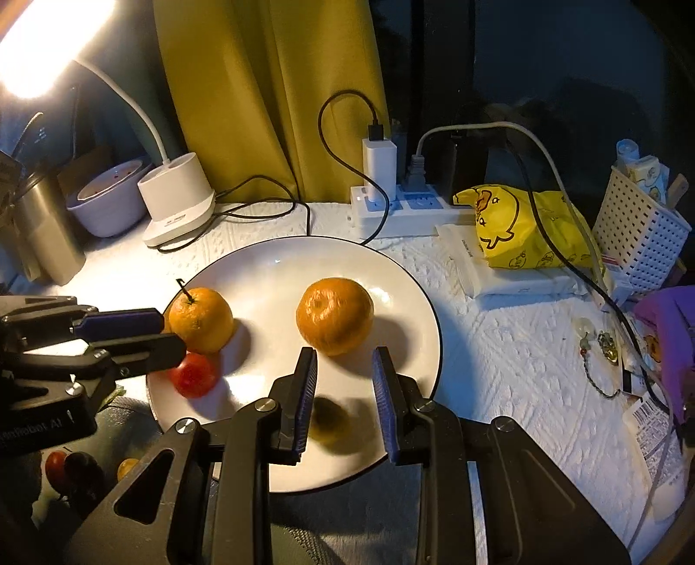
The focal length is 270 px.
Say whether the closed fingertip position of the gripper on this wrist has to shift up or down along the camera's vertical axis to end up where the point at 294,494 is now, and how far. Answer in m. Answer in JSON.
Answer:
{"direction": "down", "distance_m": 0.047}

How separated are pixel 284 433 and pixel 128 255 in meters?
0.32

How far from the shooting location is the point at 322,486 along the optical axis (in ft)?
0.28

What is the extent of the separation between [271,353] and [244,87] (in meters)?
0.25

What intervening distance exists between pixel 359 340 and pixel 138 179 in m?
0.35

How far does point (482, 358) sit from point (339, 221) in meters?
0.20

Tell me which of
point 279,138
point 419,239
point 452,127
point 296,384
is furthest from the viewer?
point 279,138

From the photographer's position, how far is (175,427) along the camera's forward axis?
6.2 cm

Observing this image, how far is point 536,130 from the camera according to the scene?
0.903 ft

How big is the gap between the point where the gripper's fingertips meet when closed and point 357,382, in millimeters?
25

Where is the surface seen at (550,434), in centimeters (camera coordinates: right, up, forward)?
(12.5, -9.1, 10.6)

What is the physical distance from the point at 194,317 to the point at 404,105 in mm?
310

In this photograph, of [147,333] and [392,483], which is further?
[147,333]

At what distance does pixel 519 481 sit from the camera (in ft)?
0.14

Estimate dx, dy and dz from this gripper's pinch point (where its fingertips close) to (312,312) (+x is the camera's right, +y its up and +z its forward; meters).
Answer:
(-0.018, 0.022, 0.013)

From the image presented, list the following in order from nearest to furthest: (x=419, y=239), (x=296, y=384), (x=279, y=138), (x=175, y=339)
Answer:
(x=296, y=384)
(x=175, y=339)
(x=419, y=239)
(x=279, y=138)

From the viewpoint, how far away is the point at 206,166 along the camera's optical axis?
0.971 ft

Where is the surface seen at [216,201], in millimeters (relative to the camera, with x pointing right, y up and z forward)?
(-174, 113, 325)

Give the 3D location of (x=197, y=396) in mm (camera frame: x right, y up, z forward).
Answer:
(-80, -61, 121)

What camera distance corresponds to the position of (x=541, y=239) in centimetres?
15.4

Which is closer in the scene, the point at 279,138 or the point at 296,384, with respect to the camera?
the point at 296,384

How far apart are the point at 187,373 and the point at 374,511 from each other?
12.1 centimetres

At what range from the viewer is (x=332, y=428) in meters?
0.12

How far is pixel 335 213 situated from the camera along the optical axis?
0.965 feet

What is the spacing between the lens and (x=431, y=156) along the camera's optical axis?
242mm

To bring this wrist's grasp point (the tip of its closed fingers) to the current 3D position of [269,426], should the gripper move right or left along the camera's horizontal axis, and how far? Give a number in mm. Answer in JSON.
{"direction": "left", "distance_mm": 24}

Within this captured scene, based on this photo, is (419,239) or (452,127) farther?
(419,239)
